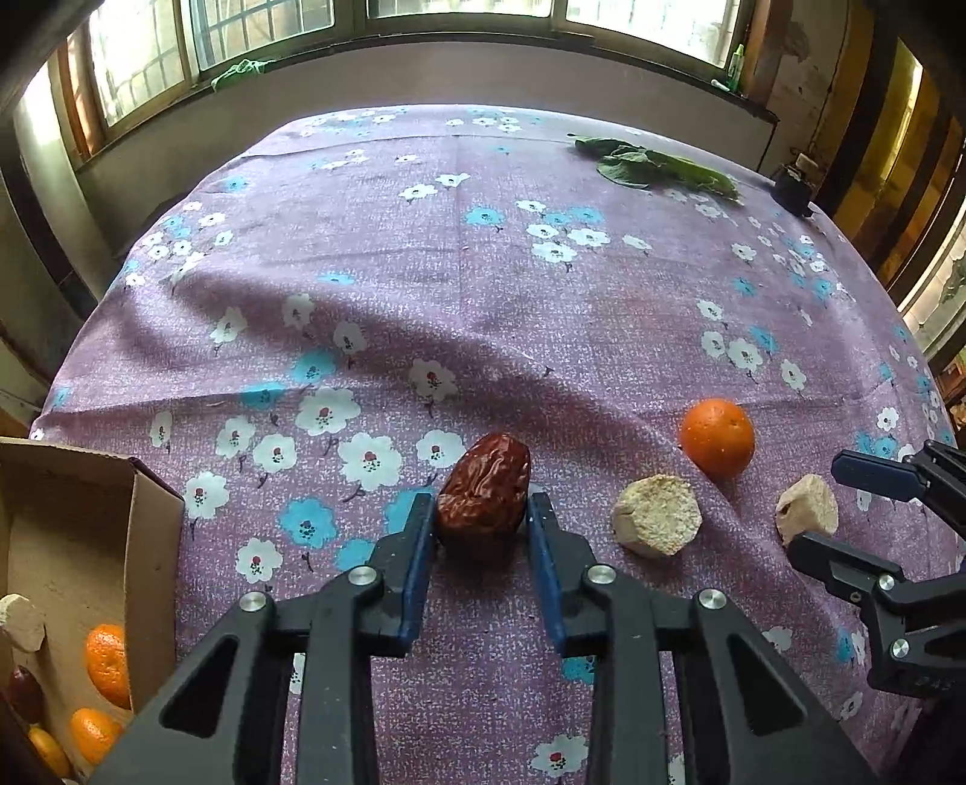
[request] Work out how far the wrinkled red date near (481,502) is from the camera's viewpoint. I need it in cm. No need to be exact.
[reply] 11 centimeters
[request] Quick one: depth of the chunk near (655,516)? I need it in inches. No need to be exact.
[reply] 4 inches
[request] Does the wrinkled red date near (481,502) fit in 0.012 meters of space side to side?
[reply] no
